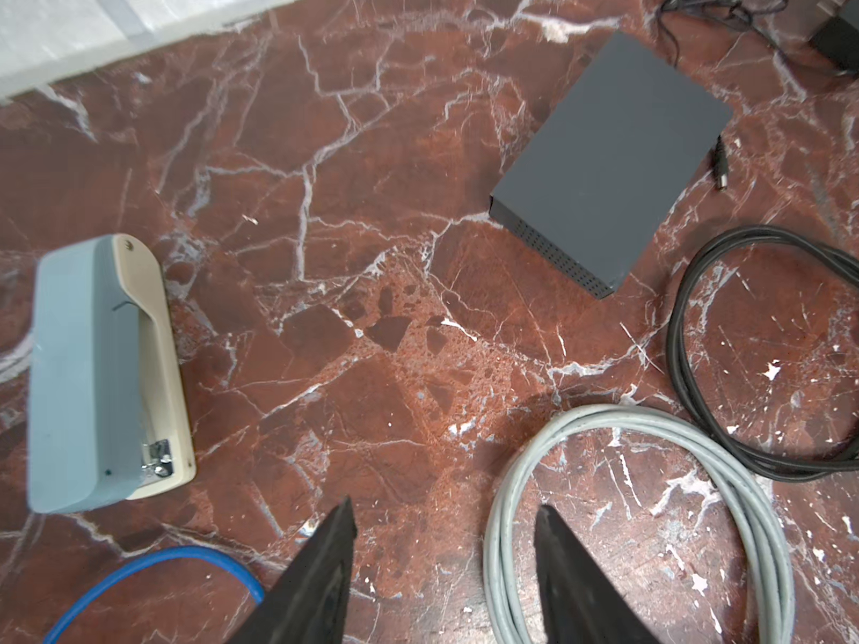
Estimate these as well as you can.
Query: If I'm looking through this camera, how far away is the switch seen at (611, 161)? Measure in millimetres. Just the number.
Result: 250
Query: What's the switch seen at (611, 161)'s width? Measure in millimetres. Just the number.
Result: 103
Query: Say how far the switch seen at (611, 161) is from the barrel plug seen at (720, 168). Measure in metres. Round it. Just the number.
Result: 0.10
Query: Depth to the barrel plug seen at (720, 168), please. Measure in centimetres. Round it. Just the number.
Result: 27
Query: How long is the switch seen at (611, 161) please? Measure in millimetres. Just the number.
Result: 162
